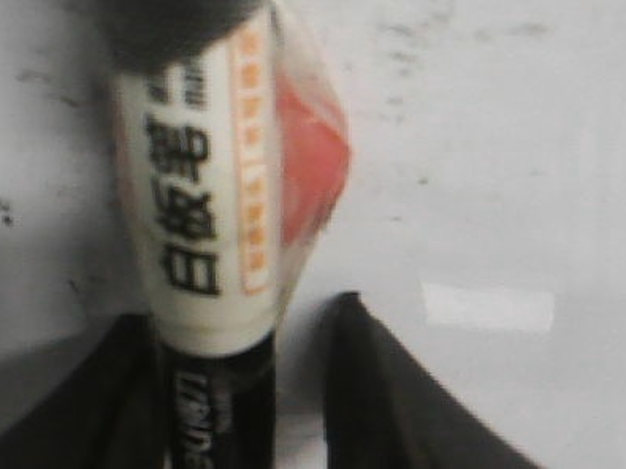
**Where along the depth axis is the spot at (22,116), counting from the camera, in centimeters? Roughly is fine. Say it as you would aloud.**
ten centimetres

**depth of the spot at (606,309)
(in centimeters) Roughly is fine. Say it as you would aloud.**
thirteen centimetres

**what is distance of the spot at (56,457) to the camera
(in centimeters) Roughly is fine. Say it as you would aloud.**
seven centimetres

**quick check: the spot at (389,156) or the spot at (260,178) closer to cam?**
the spot at (260,178)

